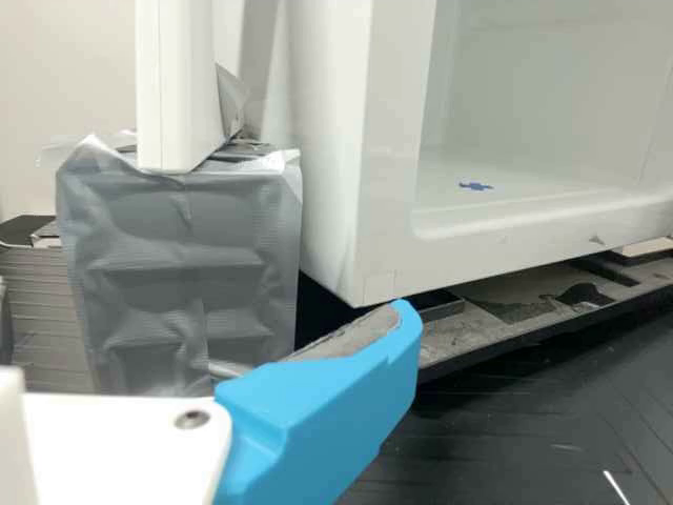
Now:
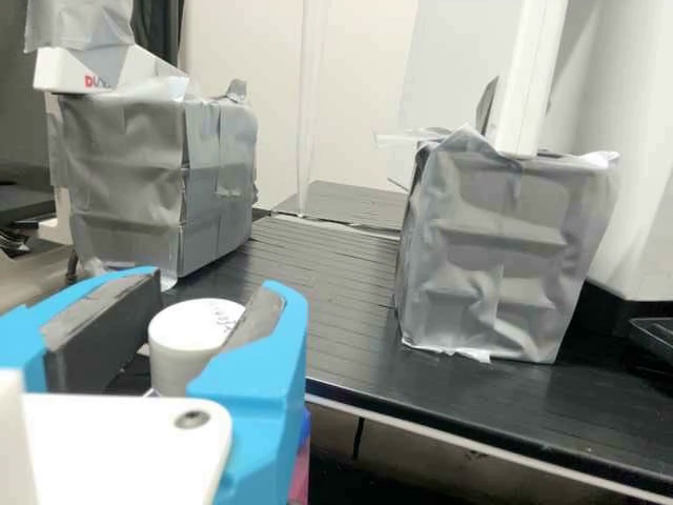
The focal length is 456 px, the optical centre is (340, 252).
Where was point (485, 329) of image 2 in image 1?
[201, 374]
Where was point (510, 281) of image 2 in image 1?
[215, 315]
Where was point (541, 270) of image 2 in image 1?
[247, 296]
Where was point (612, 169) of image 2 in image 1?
[289, 173]
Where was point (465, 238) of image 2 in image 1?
[141, 276]
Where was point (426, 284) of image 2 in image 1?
[109, 340]
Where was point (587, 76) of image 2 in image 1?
[288, 54]
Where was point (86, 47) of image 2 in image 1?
out of view
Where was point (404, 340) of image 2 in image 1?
hidden
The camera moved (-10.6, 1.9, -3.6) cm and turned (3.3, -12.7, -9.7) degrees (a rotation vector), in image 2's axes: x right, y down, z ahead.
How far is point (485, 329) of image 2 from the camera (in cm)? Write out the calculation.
In image 1: (201, 374)
Lens distortion: small
With the camera's turn undone = (201, 374) rotated by (-3.3, 12.7, 9.7) degrees = (284, 380)
Parallax in x = 284 - 485 = -201 px
Pixels from centre = 284 - 340 = -56 px
Depth = (focal length * move right - pixels from centre * move ahead) / parallax = (456 * (-10.6) - (-56) * (-3.6)) / (-201) = (-4833.6 - 201.6) / (-201) = -5035.2 / (-201) = 25.1 cm
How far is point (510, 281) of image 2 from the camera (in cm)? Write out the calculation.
In image 1: (215, 315)
Lens distortion: small
With the camera's turn undone = (215, 315) rotated by (-3.3, 12.7, 9.7) degrees = (307, 326)
Parallax in x = 307 - 510 = -203 px
Pixels from centre = 307 - 340 = -33 px
Depth = (focal length * move right - pixels from centre * move ahead) / parallax = (456 * (-10.6) - (-33) * (-3.6)) / (-203) = (-4833.6 - 118.8) / (-203) = -4952.4 / (-203) = 24.4 cm
